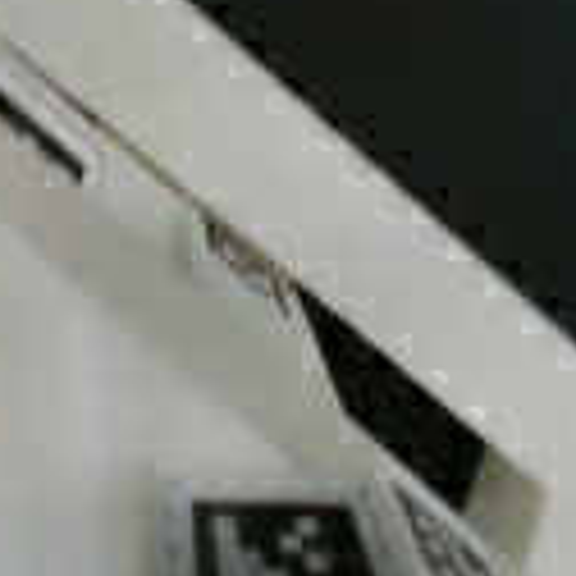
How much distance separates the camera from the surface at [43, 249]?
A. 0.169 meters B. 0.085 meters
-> B. 0.085 meters
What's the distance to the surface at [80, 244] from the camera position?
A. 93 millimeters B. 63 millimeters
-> A. 93 millimeters
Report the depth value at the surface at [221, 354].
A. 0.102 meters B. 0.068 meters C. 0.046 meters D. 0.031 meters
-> A. 0.102 meters
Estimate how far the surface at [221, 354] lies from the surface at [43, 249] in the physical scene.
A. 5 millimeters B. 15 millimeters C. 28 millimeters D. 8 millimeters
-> C. 28 millimeters
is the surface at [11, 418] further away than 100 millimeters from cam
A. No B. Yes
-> A. No
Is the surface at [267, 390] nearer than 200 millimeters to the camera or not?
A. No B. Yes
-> B. Yes
